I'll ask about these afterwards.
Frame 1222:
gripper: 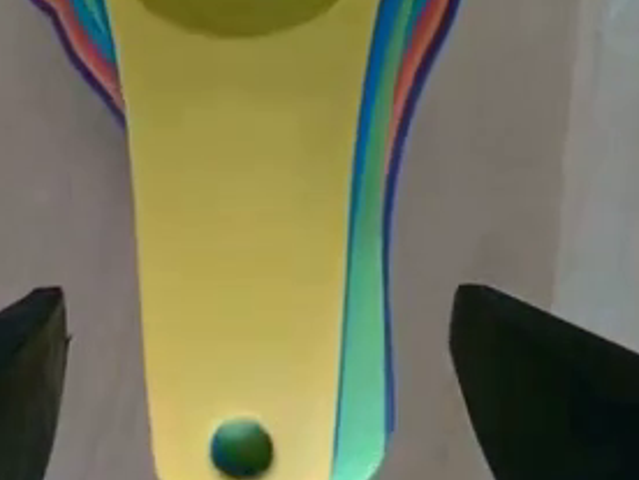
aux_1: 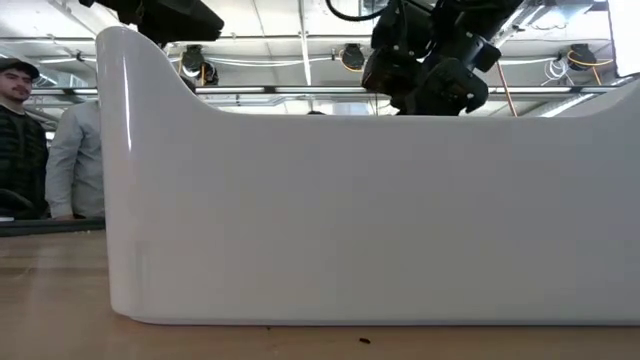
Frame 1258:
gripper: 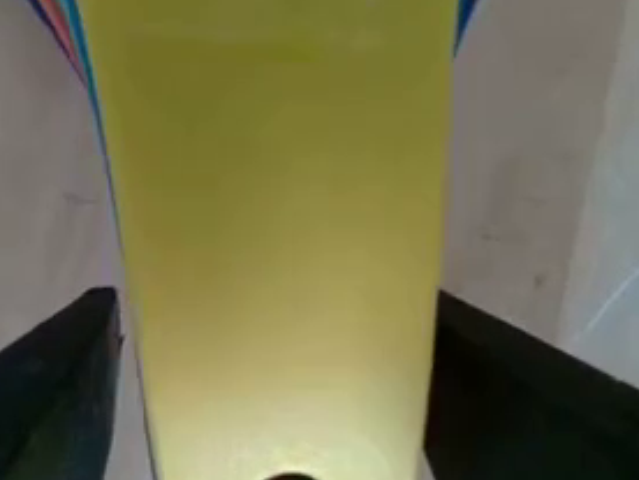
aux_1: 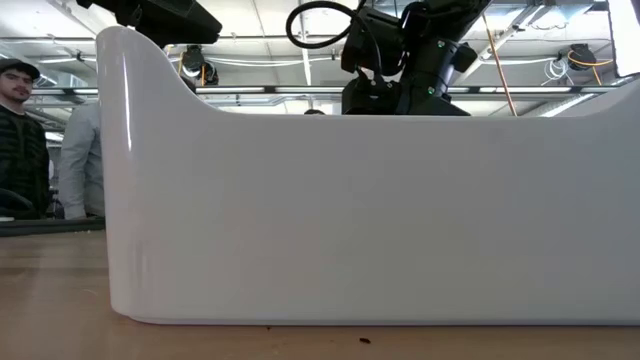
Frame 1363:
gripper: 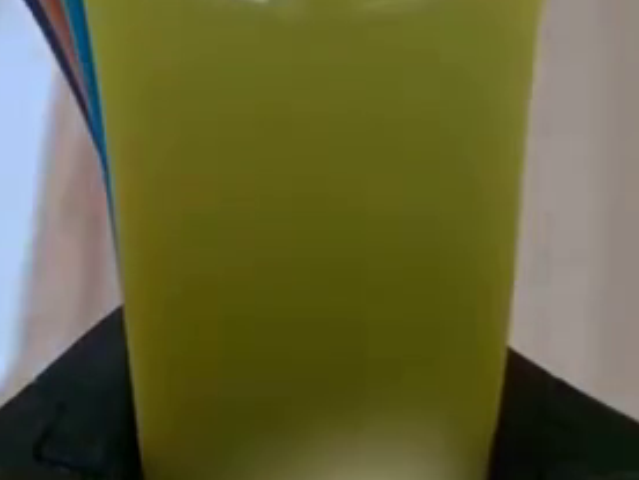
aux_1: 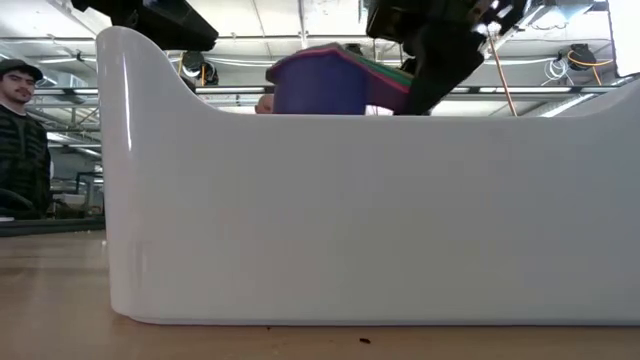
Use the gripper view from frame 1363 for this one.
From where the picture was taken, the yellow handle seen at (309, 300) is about 62 millimetres away.
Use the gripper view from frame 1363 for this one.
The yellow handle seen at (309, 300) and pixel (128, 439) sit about 23 millimetres from each other.
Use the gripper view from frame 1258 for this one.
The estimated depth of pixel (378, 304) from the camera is 76 millimetres.
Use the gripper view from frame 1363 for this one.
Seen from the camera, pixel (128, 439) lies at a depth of 70 millimetres.
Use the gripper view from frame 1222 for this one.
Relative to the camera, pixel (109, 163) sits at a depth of 189 millimetres.
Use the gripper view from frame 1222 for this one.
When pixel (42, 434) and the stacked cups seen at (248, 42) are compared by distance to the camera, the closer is pixel (42, 434).
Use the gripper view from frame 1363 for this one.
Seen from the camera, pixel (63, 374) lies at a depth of 73 millimetres.
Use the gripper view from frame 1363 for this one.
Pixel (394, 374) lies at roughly 66 millimetres from the camera.
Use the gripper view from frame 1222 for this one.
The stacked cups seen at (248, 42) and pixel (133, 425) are 98 millimetres apart.
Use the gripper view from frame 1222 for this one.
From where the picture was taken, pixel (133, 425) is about 176 millimetres away.
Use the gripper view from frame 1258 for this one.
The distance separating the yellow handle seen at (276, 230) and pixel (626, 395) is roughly 37 millimetres.
